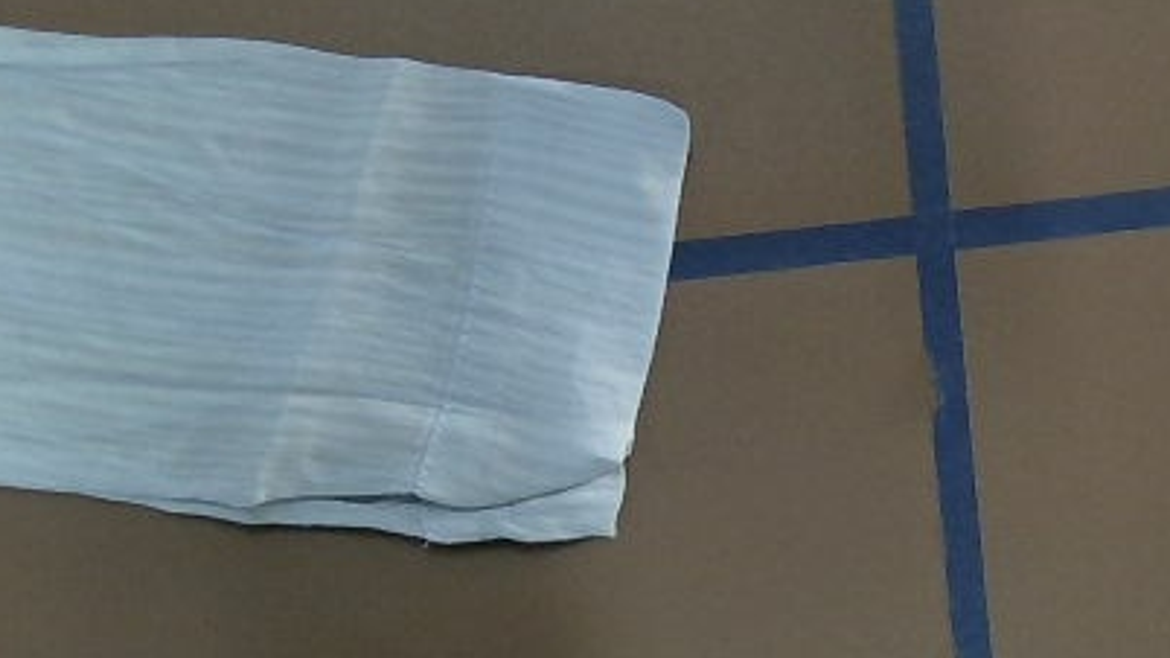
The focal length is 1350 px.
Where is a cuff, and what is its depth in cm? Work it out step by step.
Location: (557, 283)
Opposite edges: (512, 502), (610, 91)
Size in the image = √((610 - 512)² + (502 - 91)²) = 423 px
Actual size ≈ 10.7 cm
Distance = focal length × actual size / size in the image = 1350 × 10.7 / 423 = 34.1 cm
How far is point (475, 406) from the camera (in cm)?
34.5
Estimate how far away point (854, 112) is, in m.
0.345
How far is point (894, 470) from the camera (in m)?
0.350
